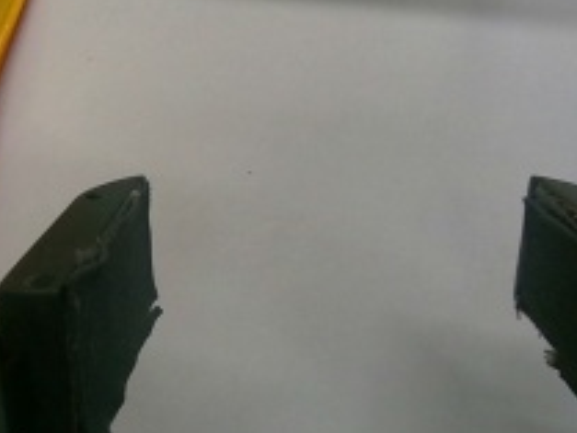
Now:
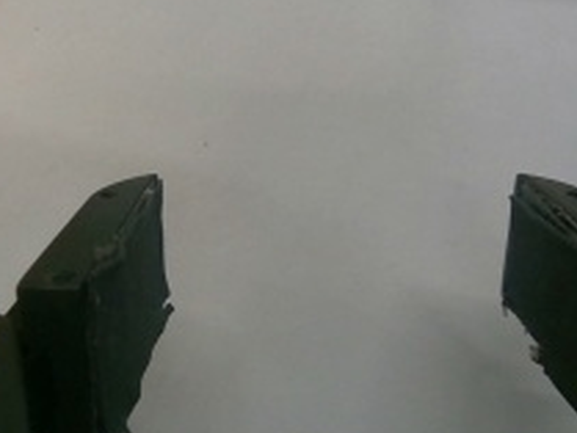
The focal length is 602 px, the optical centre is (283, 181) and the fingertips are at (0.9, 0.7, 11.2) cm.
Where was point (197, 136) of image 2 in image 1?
[235, 161]
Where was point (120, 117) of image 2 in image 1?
[163, 142]
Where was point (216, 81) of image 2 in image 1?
[254, 108]
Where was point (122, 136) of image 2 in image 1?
[165, 160]
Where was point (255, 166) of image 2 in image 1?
[285, 188]
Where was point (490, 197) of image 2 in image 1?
[510, 216]
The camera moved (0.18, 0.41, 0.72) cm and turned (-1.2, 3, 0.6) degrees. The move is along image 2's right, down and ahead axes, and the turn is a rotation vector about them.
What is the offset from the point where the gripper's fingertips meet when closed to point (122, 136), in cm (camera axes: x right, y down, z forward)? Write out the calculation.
Same point in image 1: (165, 160)
Lens distortion: small, but there's too little parallax to triangulate reliably
Depth: about 15.4 cm
Right of the camera = (x - centre x) * depth / focal length = (122 - 283) * 15.4 / 602 = -4.1 cm
Down from the camera = (y - centre y) * depth / focal length = (136 - 181) * 15.4 / 602 = -1.2 cm
Offset = (right, down, depth) - fingertips = (-4.1, -1.2, 15.4) - (0.9, 0.7, 11.2) = (-5.0, -1.9, 4.2) cm
If I closed now, would that point be between the fingertips? no
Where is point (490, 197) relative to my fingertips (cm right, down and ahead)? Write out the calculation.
Same point in image 1: (510, 216)
Lens distortion: too large to triangulate
Depth: about 13.7 cm
Right of the camera = (x - centre x) * depth / focal length = (490 - 283) * 13.7 / 602 = 4.7 cm
Down from the camera = (y - centre y) * depth / focal length = (197 - 181) * 13.7 / 602 = 0.4 cm
Offset = (right, down, depth) - fingertips = (4.7, 0.4, 13.7) - (0.9, 0.7, 11.2) = (3.8, -0.3, 2.5) cm
If I closed now, would that point be between the fingertips? no
